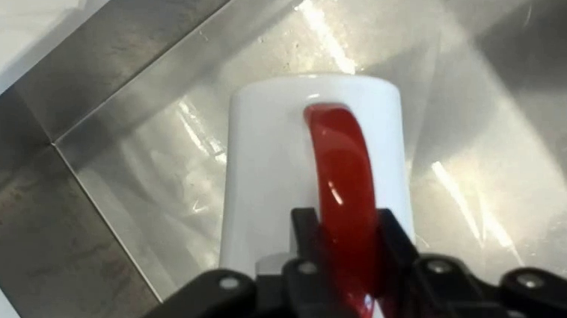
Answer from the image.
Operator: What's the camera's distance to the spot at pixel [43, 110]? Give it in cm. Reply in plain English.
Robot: Estimated at 39.1 cm.
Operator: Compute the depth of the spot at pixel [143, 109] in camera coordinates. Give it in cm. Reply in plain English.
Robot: 44.7 cm from the camera.
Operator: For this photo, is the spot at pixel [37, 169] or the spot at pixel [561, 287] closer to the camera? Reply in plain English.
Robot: Should be the spot at pixel [561, 287].
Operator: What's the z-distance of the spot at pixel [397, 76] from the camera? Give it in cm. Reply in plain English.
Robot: It's 40.8 cm away.
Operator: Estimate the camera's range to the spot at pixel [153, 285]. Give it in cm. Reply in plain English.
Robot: The camera is 46.2 cm from the spot at pixel [153, 285].
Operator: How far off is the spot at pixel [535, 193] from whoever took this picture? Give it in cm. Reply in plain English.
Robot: That's 40.0 cm.
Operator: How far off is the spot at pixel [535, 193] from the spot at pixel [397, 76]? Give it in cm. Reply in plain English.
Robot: approx 12.7 cm
